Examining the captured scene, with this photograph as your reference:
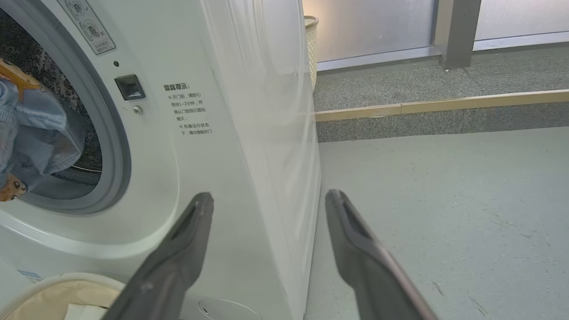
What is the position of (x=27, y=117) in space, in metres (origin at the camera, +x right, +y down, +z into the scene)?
(-0.264, -0.044, 0.272)

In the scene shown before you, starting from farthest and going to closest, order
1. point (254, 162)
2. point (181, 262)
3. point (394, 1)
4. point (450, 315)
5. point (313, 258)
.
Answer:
point (394, 1)
point (313, 258)
point (450, 315)
point (254, 162)
point (181, 262)

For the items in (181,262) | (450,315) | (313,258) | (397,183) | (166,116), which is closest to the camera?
(181,262)

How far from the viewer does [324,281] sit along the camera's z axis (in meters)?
0.608

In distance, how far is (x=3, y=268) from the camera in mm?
555

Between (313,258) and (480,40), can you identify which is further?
(480,40)

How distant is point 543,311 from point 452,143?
53.4 centimetres

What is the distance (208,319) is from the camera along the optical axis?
49.8cm

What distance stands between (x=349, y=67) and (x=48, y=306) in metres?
1.143

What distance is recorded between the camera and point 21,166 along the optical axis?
0.320 metres

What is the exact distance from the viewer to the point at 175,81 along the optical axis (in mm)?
228

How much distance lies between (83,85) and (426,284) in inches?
25.53

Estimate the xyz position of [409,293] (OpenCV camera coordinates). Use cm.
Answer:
(2.8, 3.0, 6.6)

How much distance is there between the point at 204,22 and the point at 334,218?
6.93 inches

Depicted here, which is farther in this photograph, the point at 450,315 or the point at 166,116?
the point at 450,315

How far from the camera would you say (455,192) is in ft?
2.484

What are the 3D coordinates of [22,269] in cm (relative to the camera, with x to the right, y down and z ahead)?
(-55.0, 23.2, 55.2)

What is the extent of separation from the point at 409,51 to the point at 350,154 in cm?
52.0

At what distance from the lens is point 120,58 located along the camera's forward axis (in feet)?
0.799

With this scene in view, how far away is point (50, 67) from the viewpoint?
27.7cm

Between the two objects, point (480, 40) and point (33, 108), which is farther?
point (480, 40)

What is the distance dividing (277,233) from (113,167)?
216 millimetres

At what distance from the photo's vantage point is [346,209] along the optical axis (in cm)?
9.3
